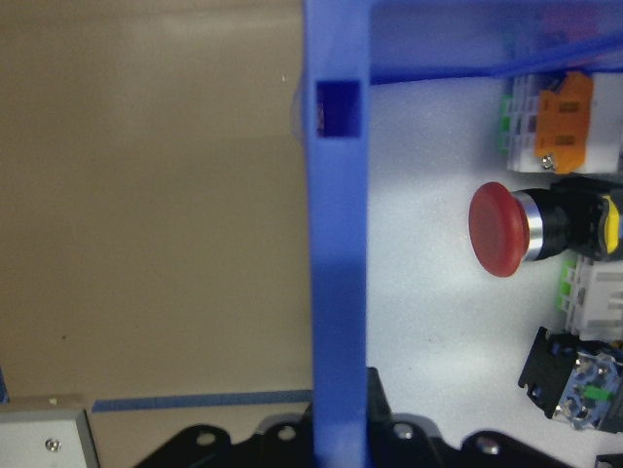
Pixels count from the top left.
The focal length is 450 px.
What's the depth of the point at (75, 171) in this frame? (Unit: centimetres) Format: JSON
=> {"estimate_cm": 27.0}
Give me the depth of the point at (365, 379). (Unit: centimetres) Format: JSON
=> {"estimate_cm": 9.6}
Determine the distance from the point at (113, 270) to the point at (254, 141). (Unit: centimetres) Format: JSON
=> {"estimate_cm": 12.4}
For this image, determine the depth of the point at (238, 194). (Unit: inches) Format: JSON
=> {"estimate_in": 11.0}
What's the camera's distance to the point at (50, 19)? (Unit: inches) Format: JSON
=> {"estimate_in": 9.8}
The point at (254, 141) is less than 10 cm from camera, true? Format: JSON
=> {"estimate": false}
